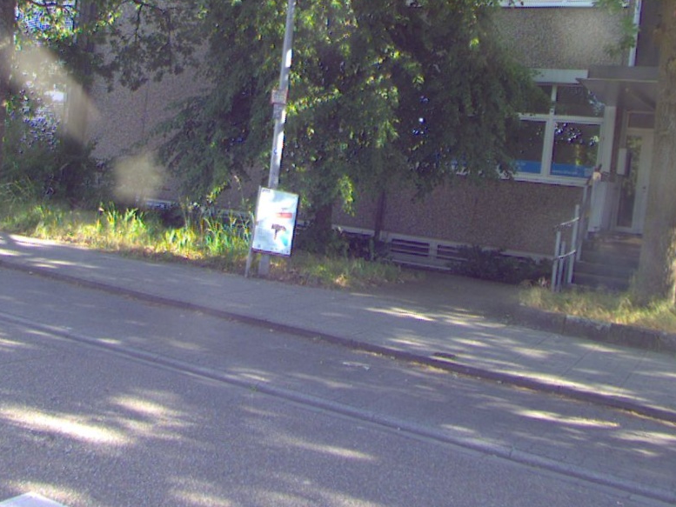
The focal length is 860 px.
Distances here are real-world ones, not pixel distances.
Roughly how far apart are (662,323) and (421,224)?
33.8 ft

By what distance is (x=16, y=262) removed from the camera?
11.0 m

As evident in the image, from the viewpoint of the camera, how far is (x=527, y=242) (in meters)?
19.6

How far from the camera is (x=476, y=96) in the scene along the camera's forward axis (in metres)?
14.9

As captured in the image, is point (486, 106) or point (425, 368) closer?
point (425, 368)

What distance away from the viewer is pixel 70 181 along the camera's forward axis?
58.7ft

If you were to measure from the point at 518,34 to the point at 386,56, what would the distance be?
20.9 feet

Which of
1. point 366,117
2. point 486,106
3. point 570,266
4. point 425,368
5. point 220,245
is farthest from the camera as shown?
point 570,266

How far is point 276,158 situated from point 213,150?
1153 millimetres

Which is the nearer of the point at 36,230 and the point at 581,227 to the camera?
the point at 36,230

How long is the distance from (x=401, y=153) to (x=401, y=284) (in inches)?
90.3

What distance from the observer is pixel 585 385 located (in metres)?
8.19

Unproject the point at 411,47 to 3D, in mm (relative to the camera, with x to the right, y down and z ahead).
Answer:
(1367, -3748, 16230)

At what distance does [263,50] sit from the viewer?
13795 mm

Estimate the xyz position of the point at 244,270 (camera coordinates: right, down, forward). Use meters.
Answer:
(-1.38, 0.23, 12.41)

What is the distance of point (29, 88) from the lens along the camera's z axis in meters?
22.3

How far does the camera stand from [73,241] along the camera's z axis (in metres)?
13.4

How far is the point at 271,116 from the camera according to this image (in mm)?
14035

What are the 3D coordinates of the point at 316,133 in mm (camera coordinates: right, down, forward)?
(-368, -1907, 14107)

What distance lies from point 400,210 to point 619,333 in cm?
1081

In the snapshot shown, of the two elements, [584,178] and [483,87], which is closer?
[483,87]

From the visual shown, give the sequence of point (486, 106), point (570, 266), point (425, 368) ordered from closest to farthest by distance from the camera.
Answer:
point (425, 368), point (486, 106), point (570, 266)

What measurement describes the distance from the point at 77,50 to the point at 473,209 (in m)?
10.5
